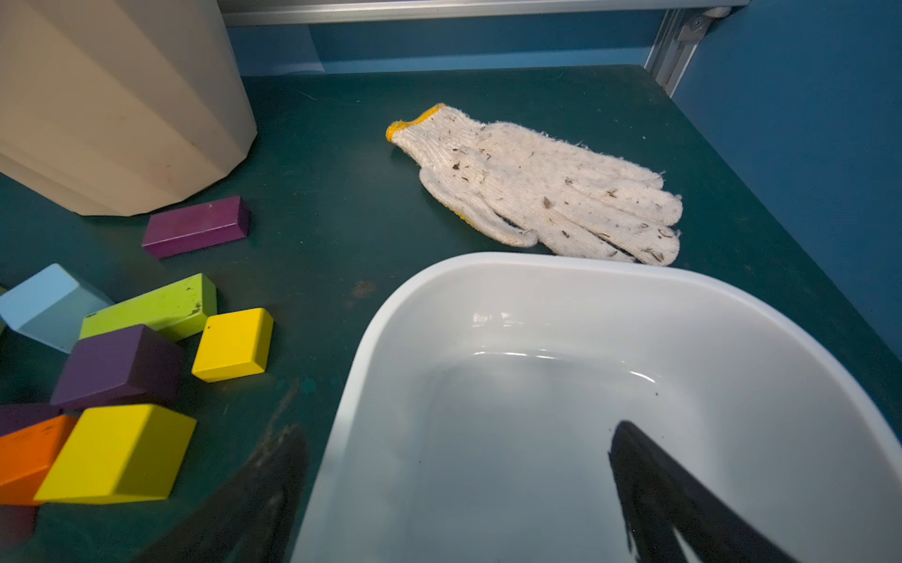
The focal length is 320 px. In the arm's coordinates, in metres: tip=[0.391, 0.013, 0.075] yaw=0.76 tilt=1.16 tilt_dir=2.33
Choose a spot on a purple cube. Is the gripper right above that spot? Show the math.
Purple cube: pixel (186, 229)
Where the gripper would land: (452, 478)
Error right in the picture ≈ -0.182 m
Error up in the picture ≈ 0.132 m
Picture right, in the arm's axes = (cos(yaw), sin(yaw)) = (cos(0.76), sin(0.76)) = (0.725, 0.689)
Picture up, in the arm's axes = (-sin(yaw), cos(yaw)) = (-0.689, 0.725)
Move = error right × picture right + error up × picture up = -0.182 × (0.725, 0.689) + 0.132 × (-0.689, 0.725) = (-0.223, -0.030) m
Goal = tip + move = (0.391, 0.013) + (-0.223, -0.030) = (0.168, -0.017) m
Distance to move = √((-0.223)² + (-0.030)²) = 0.225 m
Lined up (within 0.02 m)? 0.225 ≥ 0.02, so no
